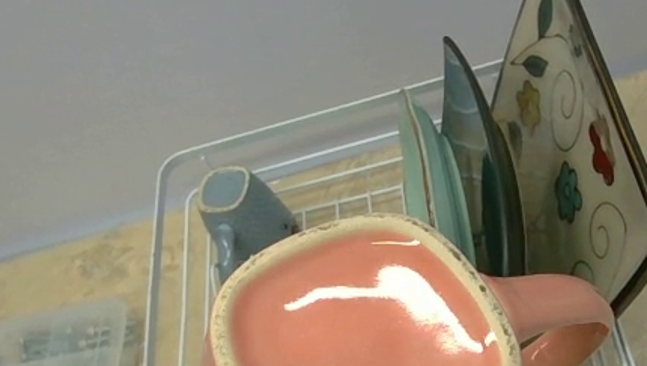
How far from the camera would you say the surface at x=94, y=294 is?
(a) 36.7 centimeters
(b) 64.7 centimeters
(b) 64.7 centimeters
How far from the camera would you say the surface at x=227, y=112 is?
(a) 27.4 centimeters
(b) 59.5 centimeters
(b) 59.5 centimeters
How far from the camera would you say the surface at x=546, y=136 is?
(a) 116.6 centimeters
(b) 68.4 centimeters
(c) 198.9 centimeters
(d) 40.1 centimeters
(d) 40.1 centimeters
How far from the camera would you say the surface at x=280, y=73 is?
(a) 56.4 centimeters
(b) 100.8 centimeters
(a) 56.4 centimeters
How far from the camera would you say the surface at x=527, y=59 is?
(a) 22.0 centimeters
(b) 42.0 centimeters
(b) 42.0 centimeters
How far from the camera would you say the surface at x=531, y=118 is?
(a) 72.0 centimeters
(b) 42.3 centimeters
(b) 42.3 centimeters
